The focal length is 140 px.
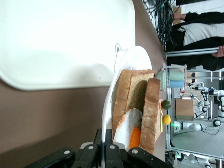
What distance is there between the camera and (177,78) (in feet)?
3.374

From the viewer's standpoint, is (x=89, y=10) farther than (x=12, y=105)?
Yes

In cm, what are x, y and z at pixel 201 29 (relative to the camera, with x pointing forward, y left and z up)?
(121.9, -80.2, 51.2)

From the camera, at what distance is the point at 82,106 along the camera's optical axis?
0.771ft

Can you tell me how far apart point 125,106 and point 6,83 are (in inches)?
5.26

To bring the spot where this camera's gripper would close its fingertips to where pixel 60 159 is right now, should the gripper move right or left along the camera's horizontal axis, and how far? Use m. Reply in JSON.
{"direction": "left", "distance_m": 0.029}

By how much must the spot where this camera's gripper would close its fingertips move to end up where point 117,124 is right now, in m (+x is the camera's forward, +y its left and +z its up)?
(0.010, -0.016, 0.012)

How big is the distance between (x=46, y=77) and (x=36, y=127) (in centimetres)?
6.2

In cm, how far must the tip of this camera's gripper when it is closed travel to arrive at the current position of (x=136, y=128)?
5.3

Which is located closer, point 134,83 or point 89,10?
point 134,83

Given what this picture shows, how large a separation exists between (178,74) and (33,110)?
1.053m

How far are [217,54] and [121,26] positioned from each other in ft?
3.774

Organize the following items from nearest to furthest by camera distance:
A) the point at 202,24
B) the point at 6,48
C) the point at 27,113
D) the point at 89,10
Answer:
the point at 6,48, the point at 27,113, the point at 89,10, the point at 202,24

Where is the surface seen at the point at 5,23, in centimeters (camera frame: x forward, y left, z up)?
(13.2, 10.5, 6.1)

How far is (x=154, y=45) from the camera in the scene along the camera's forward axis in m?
0.804

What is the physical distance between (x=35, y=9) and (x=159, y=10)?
2.726ft

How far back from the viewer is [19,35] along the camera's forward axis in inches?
5.60

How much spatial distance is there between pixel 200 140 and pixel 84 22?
2.657m

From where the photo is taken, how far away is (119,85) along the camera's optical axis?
0.178m

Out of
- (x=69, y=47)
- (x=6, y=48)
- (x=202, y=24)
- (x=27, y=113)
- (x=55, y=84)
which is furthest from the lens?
(x=202, y=24)

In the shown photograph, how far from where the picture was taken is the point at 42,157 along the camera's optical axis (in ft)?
0.552

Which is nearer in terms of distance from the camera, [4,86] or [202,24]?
[4,86]

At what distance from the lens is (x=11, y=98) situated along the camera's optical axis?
0.455 feet

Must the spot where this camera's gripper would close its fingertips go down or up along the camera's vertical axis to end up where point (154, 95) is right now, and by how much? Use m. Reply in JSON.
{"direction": "up", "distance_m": 0.050}

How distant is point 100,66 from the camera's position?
28.1 cm

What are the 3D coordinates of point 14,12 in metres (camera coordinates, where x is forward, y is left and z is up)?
(0.139, 0.102, 0.076)

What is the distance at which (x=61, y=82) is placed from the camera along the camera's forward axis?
19.1cm
